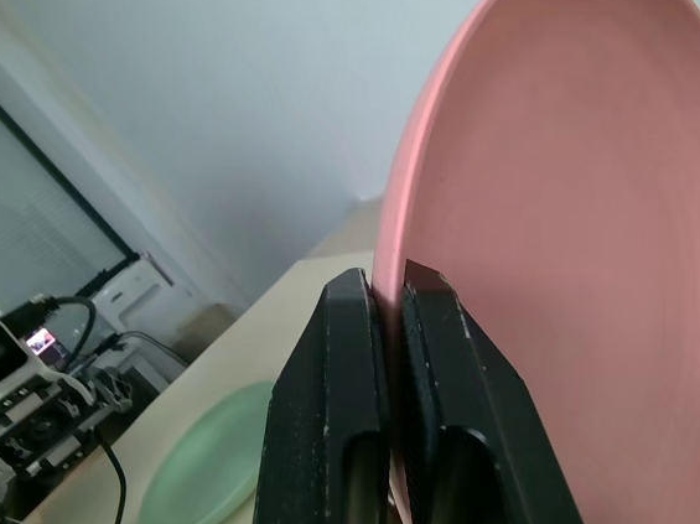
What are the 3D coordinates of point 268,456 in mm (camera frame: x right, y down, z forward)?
(-10, 24, 60)

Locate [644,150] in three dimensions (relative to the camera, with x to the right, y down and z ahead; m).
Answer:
(0.101, -0.038, 0.168)

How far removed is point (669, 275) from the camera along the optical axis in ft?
0.58

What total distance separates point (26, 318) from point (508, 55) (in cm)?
32.1

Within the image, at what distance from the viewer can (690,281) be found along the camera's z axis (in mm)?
179

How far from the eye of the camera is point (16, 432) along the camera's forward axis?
282 millimetres

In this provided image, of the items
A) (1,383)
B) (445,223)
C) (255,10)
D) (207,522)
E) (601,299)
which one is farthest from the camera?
(255,10)

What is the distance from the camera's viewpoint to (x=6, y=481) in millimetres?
271

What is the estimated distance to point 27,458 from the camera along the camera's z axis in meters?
0.28

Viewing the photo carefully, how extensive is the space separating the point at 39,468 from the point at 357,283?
0.987ft

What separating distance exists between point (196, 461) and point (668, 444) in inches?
19.58

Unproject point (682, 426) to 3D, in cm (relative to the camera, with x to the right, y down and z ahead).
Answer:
(11.0, 5.4, 16.5)

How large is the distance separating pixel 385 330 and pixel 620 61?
128 mm

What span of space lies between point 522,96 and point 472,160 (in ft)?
0.09

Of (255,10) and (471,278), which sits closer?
(471,278)

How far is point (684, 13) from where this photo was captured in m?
0.15

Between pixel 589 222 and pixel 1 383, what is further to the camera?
pixel 1 383

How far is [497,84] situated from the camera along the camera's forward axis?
0.402ft

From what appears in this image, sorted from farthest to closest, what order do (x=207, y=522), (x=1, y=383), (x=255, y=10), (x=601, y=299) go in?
(x=255, y=10)
(x=207, y=522)
(x=1, y=383)
(x=601, y=299)

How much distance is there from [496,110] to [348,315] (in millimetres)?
78

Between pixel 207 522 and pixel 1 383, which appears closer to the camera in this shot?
pixel 1 383

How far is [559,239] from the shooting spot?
0.15 meters

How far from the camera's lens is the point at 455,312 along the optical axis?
0.07 metres
